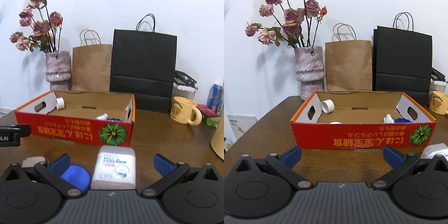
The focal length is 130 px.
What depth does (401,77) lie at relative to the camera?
46.1cm

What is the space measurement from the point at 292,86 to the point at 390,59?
512 millimetres

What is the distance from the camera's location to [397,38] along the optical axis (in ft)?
1.33

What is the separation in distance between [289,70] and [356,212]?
704 millimetres

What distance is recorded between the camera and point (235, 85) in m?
0.73

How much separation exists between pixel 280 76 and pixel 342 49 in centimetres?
38.0

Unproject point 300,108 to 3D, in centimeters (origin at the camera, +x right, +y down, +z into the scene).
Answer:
(-8.9, -0.8, 31.3)

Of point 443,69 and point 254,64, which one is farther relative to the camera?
point 254,64

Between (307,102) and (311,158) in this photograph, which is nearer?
(311,158)

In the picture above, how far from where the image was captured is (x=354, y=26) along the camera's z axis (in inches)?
19.61

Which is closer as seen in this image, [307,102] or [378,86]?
[307,102]

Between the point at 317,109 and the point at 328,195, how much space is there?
378mm

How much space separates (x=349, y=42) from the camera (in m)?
0.49

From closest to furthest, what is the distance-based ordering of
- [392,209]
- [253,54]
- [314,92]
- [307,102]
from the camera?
[392,209] → [307,102] → [314,92] → [253,54]

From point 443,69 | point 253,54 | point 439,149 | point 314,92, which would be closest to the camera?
point 439,149

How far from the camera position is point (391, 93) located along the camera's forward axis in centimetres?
43.5

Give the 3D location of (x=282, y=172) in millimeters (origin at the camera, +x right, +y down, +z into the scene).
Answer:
(-33, 37, 68)

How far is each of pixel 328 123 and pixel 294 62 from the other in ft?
1.67

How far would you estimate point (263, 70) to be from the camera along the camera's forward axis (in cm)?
65.8

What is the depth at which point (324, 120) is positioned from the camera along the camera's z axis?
40.5 centimetres

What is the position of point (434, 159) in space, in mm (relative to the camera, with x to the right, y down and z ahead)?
(76, 37, 72)

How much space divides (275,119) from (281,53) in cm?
39.5

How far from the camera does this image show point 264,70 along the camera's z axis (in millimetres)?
657
